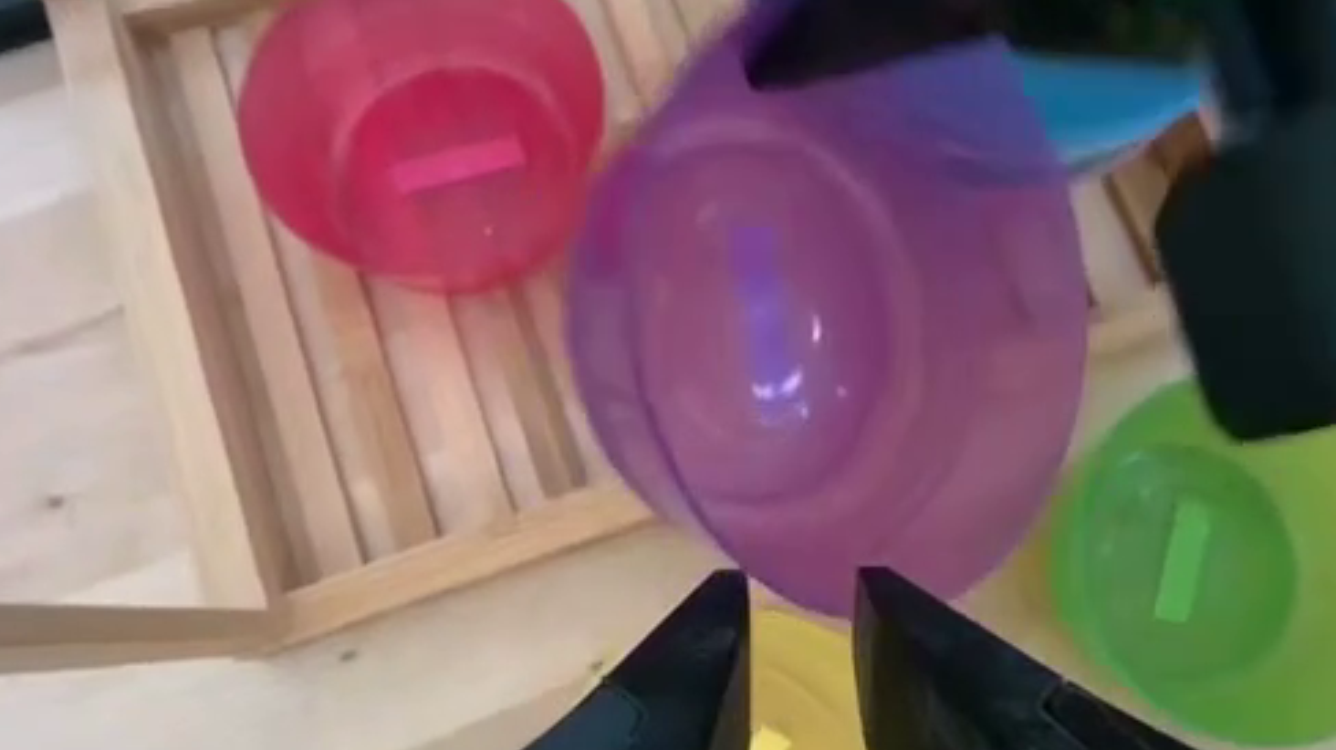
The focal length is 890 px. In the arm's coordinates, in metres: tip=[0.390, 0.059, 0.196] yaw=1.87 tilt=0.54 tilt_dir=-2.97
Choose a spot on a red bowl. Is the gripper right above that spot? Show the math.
Red bowl: at (422, 124)
Going straight down, the gripper lands at: (711, 630)
Gap right in the image ≈ -0.110 m
Gap up in the image ≈ 0.188 m
Image right, in the arm's axes = (cos(yaw), sin(yaw)) = (cos(1.87), sin(1.87)) = (-0.295, 0.956)
Image up, in the arm's axes = (-sin(yaw), cos(yaw)) = (-0.956, -0.295)
Move = gap right × image right + gap up × image up = -0.110 × (-0.295, 0.956) + 0.188 × (-0.956, -0.295) = (-0.147, -0.161) m
Target = tip + move = (0.390, 0.059) + (-0.147, -0.161) = (0.243, -0.102) m
Distance to move = √((-0.147)² + (-0.161)²) = 0.218 m
Lined up (within 0.02 m)? 0.218 ≥ 0.02, so no
